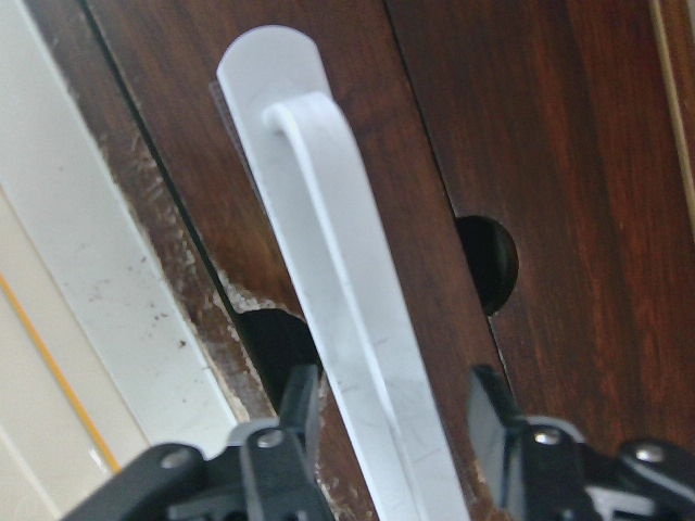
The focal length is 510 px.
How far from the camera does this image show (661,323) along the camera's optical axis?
209 millimetres

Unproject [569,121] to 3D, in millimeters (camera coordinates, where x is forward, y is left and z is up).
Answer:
(180, -76, 49)

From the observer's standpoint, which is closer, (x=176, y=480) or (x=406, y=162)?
(x=176, y=480)

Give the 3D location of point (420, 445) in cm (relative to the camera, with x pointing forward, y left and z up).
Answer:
(14.1, -1.8, -5.2)

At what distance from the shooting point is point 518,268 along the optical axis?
0.185m

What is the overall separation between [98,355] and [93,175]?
0.177ft

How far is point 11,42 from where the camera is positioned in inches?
5.25

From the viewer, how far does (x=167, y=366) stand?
16.0cm

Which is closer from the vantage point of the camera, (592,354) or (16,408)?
(16,408)

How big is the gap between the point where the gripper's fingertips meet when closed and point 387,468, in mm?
32

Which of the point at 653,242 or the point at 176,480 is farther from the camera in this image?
the point at 653,242

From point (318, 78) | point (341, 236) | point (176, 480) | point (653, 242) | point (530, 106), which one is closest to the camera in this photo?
point (176, 480)

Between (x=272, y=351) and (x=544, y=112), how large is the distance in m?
0.124

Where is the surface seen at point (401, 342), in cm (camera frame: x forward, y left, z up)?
(13.6, -1.2, -2.2)

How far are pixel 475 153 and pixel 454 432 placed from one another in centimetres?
10.1

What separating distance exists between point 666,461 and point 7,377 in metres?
0.170

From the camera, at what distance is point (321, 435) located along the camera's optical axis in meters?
0.171

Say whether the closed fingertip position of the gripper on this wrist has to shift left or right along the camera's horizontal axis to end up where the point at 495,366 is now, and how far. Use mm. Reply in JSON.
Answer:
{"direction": "right", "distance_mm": 40}

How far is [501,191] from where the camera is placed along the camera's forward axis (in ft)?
0.583

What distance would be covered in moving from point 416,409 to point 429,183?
0.240 feet

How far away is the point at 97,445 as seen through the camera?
0.158 metres

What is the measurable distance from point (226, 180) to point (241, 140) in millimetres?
13

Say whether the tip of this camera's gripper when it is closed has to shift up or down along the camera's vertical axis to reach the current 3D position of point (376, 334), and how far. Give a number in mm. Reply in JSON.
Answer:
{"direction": "up", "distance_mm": 19}

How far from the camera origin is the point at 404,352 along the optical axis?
13.7 centimetres

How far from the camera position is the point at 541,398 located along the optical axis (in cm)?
19.8

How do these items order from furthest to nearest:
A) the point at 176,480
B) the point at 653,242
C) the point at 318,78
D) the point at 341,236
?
the point at 653,242, the point at 318,78, the point at 341,236, the point at 176,480

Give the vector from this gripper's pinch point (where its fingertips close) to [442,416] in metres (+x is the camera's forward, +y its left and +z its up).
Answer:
(0.027, -0.020, -0.019)
